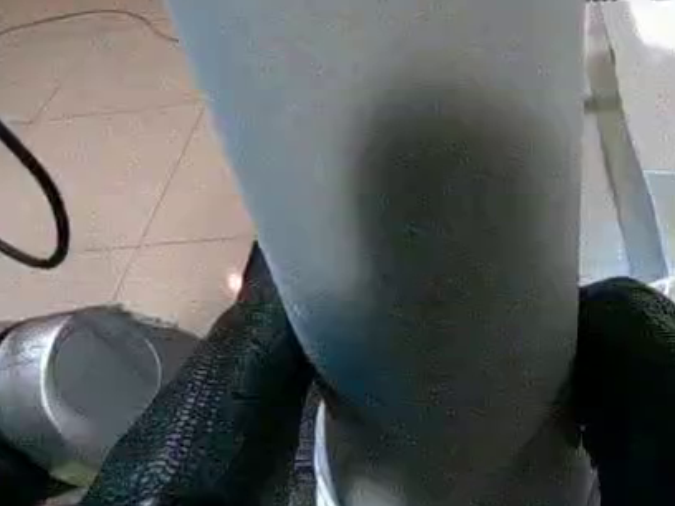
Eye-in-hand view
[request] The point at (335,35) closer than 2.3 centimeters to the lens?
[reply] No.
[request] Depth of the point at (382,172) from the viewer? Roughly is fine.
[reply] 6 centimeters.
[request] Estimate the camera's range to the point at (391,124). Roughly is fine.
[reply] 6 centimeters.
